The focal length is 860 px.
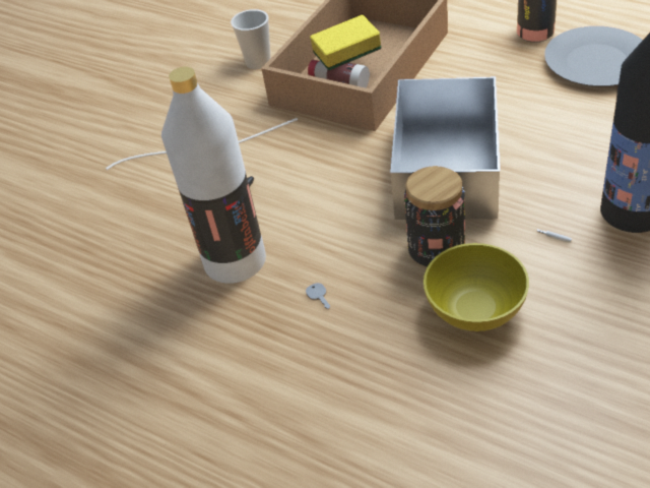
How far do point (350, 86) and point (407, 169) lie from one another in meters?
0.16

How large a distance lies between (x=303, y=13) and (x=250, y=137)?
37.8 centimetres

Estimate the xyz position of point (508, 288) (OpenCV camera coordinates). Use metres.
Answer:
(0.235, 0.057, 1.095)

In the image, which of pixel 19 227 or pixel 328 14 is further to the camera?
pixel 328 14

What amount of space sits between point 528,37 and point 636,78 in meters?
0.51

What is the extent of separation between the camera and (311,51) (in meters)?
1.52

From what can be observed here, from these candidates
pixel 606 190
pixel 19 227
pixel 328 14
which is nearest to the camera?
pixel 606 190

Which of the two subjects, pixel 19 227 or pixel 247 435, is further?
pixel 19 227

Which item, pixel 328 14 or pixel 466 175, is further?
pixel 328 14

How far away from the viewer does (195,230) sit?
112.7cm

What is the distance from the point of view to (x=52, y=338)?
115.2 cm

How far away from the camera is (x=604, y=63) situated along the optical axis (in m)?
1.42

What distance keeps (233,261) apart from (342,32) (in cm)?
49.5

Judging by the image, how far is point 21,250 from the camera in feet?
4.19

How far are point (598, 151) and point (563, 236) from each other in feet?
0.64

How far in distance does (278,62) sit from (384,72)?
0.618 ft

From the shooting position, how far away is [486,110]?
133.1cm

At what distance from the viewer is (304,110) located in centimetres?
142.1

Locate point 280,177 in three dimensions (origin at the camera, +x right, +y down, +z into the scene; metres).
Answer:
(-0.068, -0.102, 1.323)

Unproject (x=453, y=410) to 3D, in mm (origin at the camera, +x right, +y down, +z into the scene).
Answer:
(150, 193, 998)

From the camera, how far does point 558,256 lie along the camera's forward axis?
1142mm

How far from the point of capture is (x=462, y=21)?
1565mm

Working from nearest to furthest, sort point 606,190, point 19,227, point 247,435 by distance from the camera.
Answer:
point 247,435
point 606,190
point 19,227
